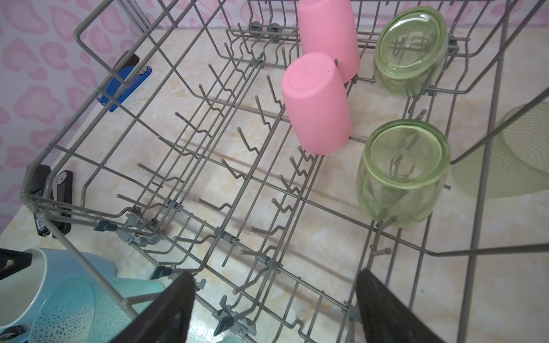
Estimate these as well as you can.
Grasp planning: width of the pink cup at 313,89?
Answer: 6.9 cm
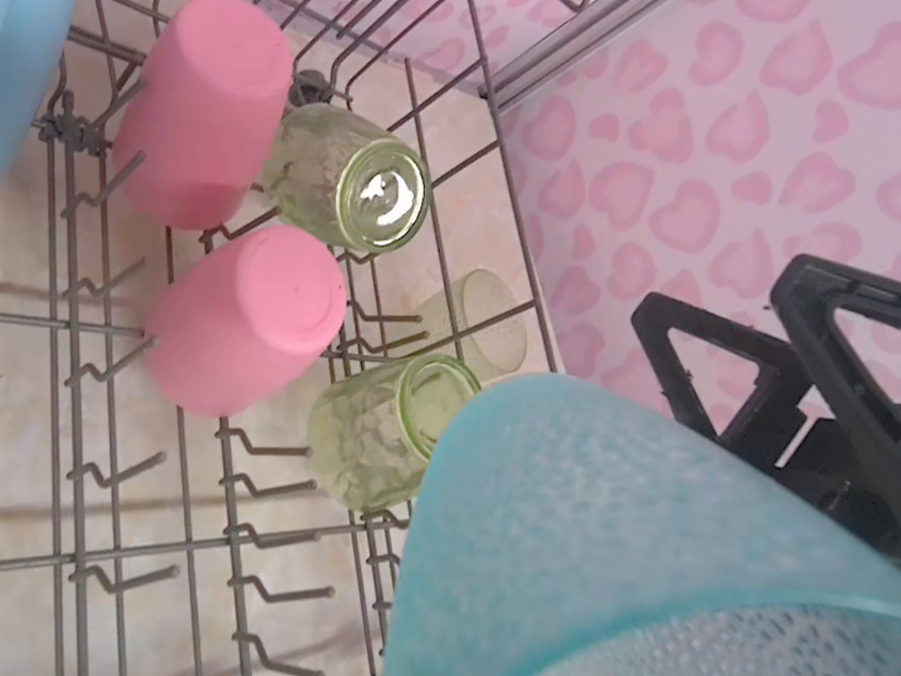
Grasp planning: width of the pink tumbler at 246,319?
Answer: 6.6 cm
